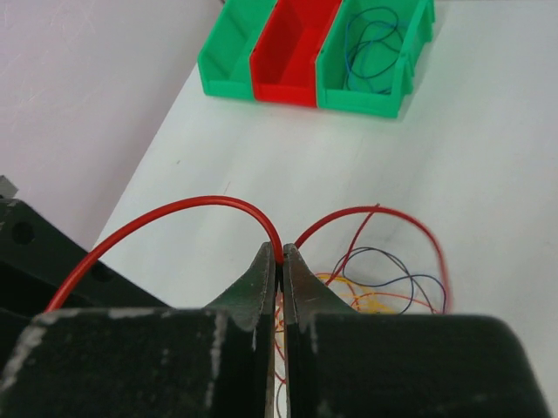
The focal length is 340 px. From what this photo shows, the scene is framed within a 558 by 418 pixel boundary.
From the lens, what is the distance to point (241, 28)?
0.65m

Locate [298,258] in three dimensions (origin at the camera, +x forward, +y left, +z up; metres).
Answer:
(0.121, -0.006, -0.017)

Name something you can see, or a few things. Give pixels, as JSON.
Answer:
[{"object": "blue cable", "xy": [375, 39]}]

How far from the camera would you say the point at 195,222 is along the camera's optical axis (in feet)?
1.88

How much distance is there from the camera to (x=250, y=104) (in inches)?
23.92

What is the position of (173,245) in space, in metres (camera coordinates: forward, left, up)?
(0.578, 0.185, -0.058)

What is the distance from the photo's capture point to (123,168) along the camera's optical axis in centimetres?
72.1

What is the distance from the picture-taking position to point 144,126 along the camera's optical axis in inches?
28.68

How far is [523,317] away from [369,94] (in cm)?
31.3

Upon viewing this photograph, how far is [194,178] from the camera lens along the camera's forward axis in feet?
2.00

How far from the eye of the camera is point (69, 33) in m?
0.57

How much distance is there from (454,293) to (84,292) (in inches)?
14.29

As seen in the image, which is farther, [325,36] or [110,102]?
[110,102]

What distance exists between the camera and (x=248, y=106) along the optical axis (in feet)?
2.00

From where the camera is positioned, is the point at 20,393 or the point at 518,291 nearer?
the point at 20,393

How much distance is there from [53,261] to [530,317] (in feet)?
1.32

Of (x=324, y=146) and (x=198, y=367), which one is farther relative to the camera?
(x=324, y=146)

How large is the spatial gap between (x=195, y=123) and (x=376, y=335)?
67.4 centimetres
